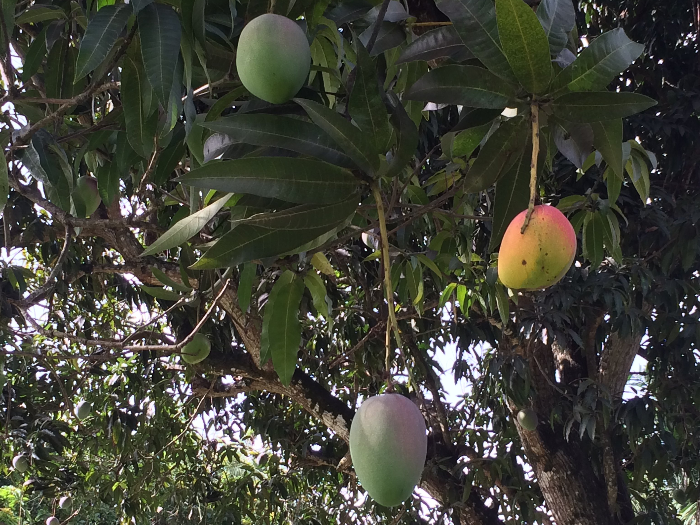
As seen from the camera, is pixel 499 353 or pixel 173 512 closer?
pixel 499 353

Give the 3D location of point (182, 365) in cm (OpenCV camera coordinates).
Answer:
(-104, 64, 403)

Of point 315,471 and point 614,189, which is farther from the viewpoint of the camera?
point 315,471

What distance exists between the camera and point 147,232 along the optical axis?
3061 mm

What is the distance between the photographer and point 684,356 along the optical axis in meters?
3.36

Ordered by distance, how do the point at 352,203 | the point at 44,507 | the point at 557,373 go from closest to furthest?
the point at 352,203, the point at 557,373, the point at 44,507

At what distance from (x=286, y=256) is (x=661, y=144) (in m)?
2.72

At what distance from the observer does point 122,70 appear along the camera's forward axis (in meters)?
1.25

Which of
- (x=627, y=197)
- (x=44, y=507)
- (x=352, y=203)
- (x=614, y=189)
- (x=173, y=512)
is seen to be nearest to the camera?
(x=352, y=203)

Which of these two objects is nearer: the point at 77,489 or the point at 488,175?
the point at 488,175

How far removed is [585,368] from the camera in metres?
3.83

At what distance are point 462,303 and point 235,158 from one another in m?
1.74

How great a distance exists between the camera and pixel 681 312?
3.35 meters

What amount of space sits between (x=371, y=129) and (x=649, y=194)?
2.52m

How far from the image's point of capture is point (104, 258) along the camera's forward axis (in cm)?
408

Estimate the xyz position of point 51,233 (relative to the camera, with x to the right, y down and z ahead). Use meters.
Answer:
(-1.56, -0.15, 3.40)

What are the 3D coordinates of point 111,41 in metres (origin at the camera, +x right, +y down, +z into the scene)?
(-0.38, -0.35, 1.03)

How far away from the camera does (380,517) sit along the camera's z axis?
433 centimetres

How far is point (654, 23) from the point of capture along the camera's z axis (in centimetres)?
344

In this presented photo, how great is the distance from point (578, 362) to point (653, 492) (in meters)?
1.02

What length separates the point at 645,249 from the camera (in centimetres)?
321

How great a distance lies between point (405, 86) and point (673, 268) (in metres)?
2.29

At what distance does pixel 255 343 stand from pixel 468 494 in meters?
1.40
